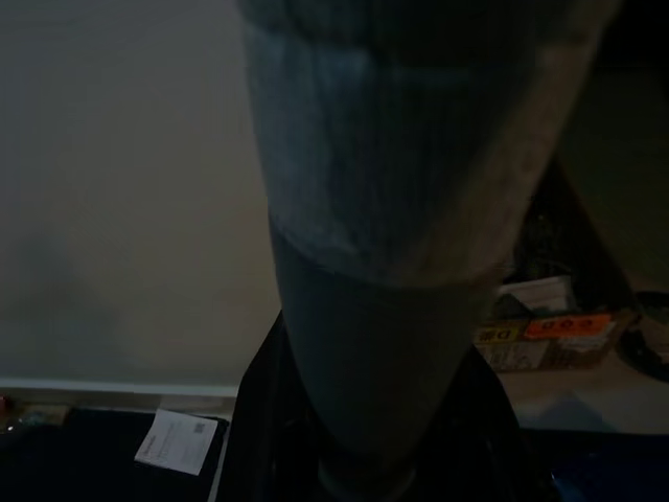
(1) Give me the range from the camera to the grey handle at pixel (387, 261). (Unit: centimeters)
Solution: 5.6 cm.
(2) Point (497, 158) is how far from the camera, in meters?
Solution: 0.051 m.
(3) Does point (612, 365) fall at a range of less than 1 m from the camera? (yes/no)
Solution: Yes.
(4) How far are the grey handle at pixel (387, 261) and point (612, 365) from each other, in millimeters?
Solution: 663 mm.
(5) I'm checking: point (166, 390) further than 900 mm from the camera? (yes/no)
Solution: No.
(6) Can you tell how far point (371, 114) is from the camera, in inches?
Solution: 1.9 in.
